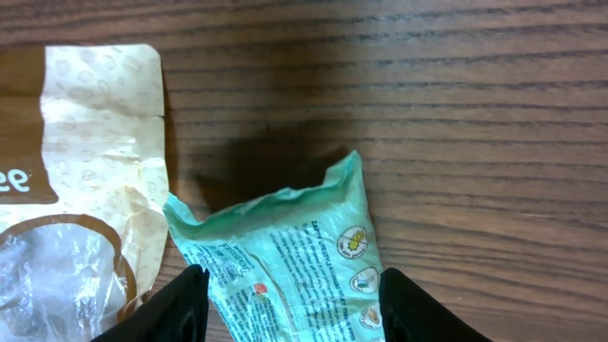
<question>Given the gripper's current pointing direction, how far ahead of the fingertips is the packet at (283, 247) (meters)? Leave out the unit.</question>
<answer>0.017</answer>
<question>Work out how far left or right the packet at (283, 247) is from the claw. Use meters. Leave out the unit. Positive means left.</question>
<answer>0.006</answer>
